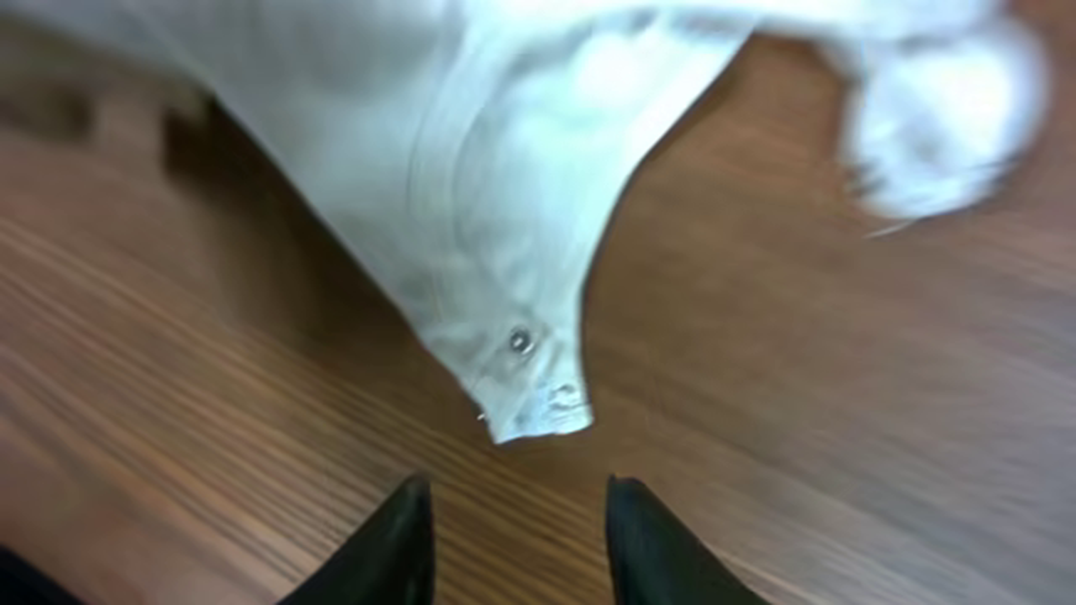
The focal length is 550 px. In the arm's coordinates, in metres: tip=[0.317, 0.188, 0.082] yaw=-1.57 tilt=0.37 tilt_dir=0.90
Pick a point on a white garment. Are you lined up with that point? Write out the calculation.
White garment: pixel (458, 118)
Where the gripper would land: (616, 351)
Gap right in the picture ≈ -0.056 m
Gap up in the picture ≈ 0.077 m
Picture right, in the arm's axes = (cos(yaw), sin(yaw)) = (cos(-1.57), sin(-1.57)) = (0.001, -1.000)
Picture up, in the arm's axes = (-sin(yaw), cos(yaw)) = (1.000, 0.001)
Move = gap right × picture right + gap up × picture up = -0.056 × (0.001, -1.000) + 0.077 × (1.000, 0.001) = (0.077, 0.056) m
Target = tip + move = (0.317, 0.188) + (0.077, 0.056) = (0.394, 0.244) m
Distance to move = √(0.077² + 0.056²) = 0.095 m
Lined up (within 0.02 m)? 0.095 ≥ 0.02, so no
